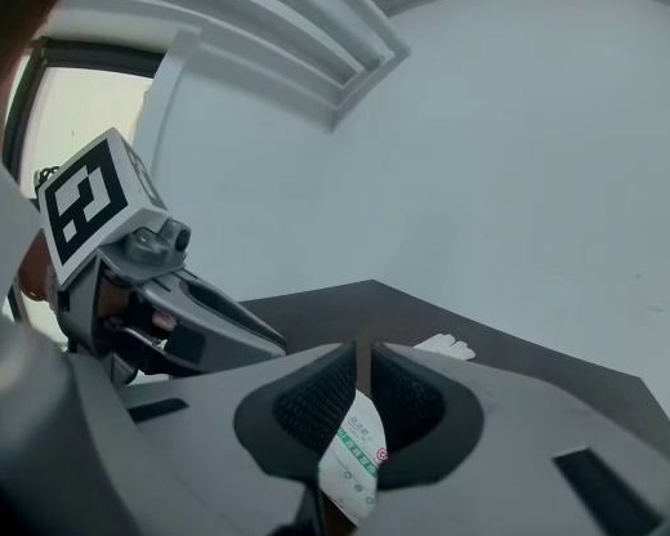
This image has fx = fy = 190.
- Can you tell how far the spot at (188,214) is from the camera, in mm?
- Approximately 833 mm.
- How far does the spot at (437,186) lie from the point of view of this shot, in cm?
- Approximately 69.8 cm.
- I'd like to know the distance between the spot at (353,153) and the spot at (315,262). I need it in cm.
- Approximately 73.9 cm.
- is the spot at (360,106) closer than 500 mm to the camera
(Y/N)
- N.
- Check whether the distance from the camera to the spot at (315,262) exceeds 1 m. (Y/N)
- Y.
